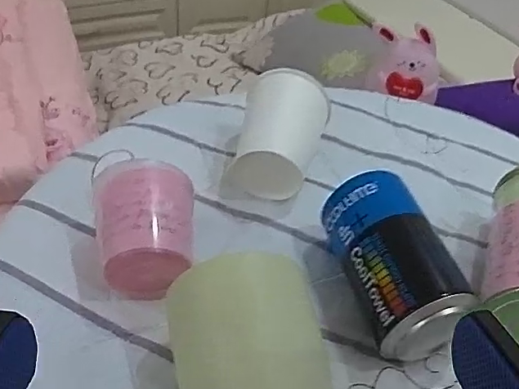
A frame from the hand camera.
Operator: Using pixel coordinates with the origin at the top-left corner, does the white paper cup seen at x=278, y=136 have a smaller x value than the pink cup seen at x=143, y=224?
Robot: no
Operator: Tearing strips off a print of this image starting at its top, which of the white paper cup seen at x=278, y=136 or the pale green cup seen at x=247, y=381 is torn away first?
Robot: the white paper cup
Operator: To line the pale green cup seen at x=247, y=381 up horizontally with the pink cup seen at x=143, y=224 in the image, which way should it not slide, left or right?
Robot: right
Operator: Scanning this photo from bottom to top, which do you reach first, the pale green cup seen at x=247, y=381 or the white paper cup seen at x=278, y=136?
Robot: the pale green cup
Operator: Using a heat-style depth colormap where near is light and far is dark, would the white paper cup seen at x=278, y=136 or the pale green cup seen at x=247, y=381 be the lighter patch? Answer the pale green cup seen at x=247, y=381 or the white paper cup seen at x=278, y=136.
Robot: the pale green cup
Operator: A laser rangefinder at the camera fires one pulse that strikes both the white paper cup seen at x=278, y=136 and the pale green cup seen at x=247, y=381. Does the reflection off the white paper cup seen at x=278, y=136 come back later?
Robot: yes
